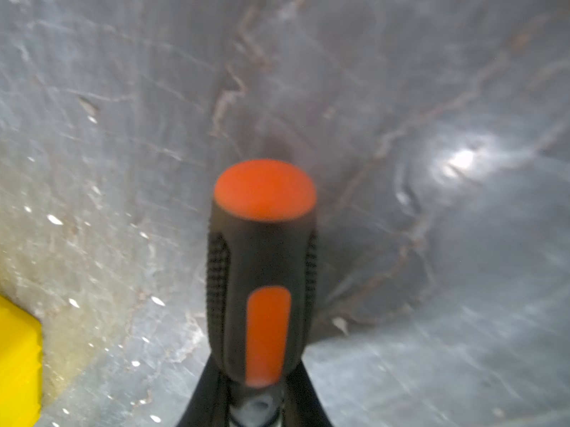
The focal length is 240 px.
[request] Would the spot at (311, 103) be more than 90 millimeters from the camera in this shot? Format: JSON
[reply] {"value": false}
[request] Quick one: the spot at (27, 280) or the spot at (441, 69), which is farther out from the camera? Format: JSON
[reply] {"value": "spot at (27, 280)"}
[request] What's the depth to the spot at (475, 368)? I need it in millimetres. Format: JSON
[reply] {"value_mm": 86}
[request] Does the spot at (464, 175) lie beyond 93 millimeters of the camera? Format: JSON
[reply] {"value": false}
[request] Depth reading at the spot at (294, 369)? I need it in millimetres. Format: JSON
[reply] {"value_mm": 72}
